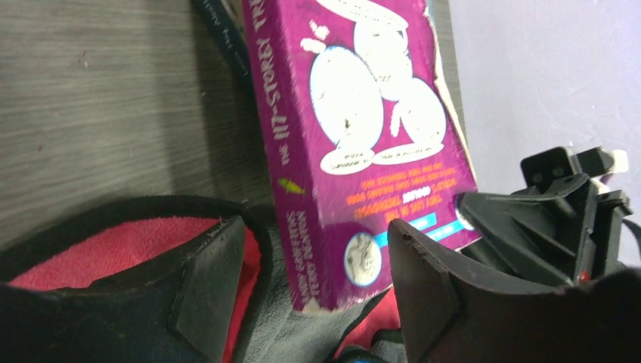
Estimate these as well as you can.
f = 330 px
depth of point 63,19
Around 131 millimetres.
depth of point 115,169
Around 143 millimetres.
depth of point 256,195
Around 200 millimetres.
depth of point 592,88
Around 411 millimetres.
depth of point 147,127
Around 154 millimetres.
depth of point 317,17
Around 144 millimetres.
